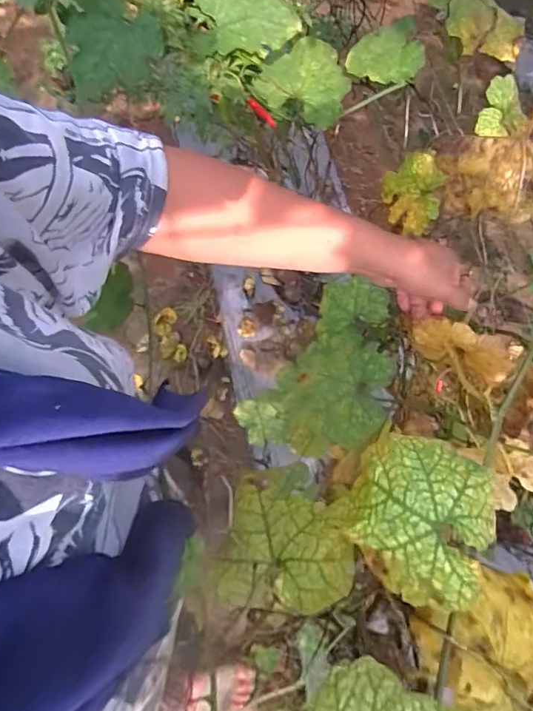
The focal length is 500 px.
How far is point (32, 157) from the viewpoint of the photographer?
0.876ft

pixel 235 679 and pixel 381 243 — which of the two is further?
pixel 235 679

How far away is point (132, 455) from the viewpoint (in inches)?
10.82

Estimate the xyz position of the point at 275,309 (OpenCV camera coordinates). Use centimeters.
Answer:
(2.5, -13.3, 133.4)

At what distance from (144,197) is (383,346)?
329 millimetres

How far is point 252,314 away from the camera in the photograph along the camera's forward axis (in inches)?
53.22

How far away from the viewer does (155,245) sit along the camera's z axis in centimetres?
39.1

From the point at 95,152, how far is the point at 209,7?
0.244m

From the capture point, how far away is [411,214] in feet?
1.744

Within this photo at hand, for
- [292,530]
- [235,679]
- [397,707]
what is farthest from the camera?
[235,679]

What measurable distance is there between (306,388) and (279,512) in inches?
5.98

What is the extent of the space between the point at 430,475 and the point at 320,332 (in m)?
0.395

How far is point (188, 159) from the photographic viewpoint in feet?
1.188

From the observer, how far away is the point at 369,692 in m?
0.261

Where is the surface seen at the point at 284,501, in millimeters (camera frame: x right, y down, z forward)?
(19, 125, 487)

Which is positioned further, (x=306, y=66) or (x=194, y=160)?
(x=306, y=66)

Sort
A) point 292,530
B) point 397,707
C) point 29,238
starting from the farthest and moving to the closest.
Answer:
point 292,530 → point 29,238 → point 397,707

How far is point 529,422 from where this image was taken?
21.04 inches

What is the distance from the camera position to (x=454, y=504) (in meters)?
0.292

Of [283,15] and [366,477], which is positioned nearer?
[366,477]

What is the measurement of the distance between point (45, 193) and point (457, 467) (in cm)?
28.6

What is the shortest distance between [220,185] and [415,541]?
267mm

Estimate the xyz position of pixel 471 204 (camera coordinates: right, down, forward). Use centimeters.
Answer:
(15.1, -11.1, 34.0)
